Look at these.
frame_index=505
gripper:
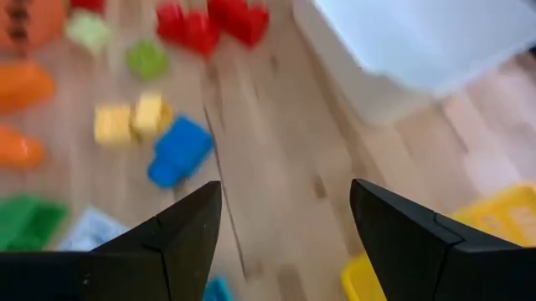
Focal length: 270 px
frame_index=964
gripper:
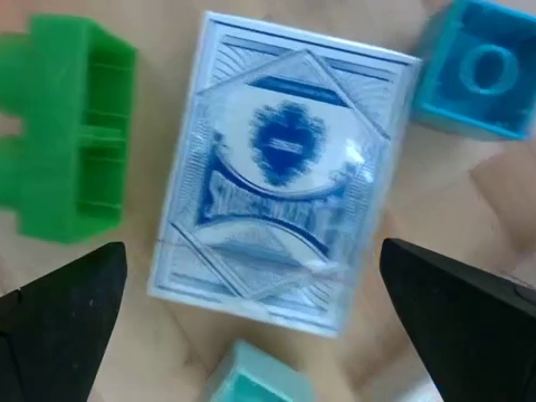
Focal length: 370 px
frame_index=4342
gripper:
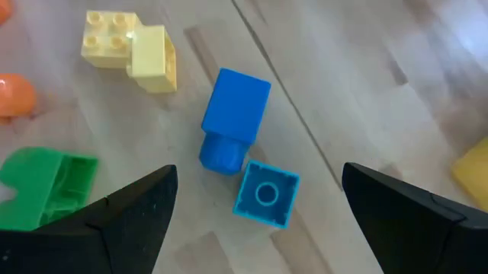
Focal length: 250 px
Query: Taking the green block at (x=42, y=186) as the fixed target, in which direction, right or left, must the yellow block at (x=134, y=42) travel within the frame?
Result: Left.
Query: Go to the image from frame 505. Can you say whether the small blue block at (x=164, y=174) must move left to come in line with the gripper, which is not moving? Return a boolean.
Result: False
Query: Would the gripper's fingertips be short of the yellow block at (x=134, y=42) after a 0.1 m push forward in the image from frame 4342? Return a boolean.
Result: False
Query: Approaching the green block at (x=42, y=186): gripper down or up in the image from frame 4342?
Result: Down.
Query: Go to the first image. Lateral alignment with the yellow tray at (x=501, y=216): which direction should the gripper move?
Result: Right.
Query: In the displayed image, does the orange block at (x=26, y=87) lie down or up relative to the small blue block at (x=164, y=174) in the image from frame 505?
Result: Up.
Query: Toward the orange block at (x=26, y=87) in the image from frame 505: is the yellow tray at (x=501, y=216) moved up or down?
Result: Up.
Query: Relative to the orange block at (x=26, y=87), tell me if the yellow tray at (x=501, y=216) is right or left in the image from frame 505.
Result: Right.
